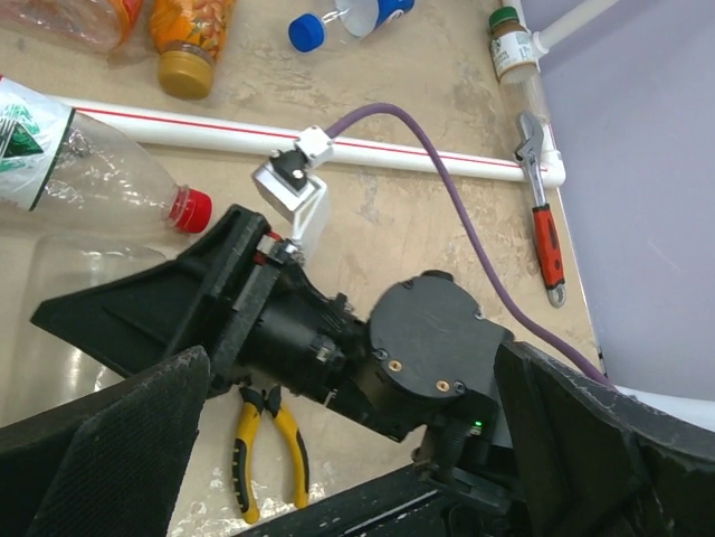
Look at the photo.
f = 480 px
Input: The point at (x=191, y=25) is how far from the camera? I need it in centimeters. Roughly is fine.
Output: Around 37 centimeters
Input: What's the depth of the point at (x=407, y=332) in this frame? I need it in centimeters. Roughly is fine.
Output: Around 21 centimeters
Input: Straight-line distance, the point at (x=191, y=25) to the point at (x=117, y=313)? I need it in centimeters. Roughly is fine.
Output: Around 24 centimeters
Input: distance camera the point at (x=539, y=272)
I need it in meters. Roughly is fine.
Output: Around 0.62 meters
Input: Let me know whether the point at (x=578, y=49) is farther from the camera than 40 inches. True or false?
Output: False
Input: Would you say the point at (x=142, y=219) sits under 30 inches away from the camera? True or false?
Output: True
